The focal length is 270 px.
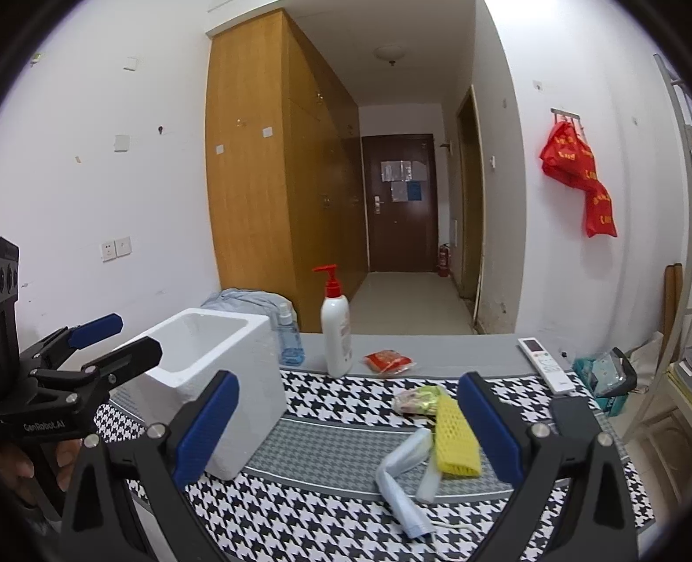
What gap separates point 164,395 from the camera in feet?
0.69

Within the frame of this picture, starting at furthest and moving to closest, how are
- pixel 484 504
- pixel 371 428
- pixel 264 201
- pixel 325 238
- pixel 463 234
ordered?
pixel 463 234
pixel 325 238
pixel 264 201
pixel 371 428
pixel 484 504

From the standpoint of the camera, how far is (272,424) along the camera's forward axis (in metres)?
0.34

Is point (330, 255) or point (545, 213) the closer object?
point (545, 213)

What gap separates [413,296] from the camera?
9.810ft

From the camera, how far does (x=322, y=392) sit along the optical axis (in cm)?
43.0

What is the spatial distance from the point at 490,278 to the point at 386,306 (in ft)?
4.05

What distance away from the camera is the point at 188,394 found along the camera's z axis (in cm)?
20.8

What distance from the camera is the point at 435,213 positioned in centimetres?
364.7

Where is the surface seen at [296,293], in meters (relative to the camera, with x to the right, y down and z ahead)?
(-0.301, 0.075, 1.623)

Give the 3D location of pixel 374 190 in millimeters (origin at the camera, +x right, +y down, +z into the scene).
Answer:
(409, -1322, 3758)

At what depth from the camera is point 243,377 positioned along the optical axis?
29.1cm

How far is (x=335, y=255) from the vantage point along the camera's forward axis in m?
2.40

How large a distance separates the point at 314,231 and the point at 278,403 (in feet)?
5.32

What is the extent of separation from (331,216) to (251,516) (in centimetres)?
223.1

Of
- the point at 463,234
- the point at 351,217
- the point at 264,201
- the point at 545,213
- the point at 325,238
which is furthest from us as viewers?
the point at 351,217

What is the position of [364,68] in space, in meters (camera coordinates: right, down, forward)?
(0.190, -2.290, 2.222)

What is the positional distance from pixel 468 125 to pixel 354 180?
1.54 metres

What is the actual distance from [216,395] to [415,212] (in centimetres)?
391.4

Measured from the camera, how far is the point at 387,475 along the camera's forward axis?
0.22 meters

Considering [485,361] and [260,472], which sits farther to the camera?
[485,361]

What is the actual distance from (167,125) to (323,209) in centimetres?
133.4

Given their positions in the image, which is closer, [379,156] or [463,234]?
[463,234]
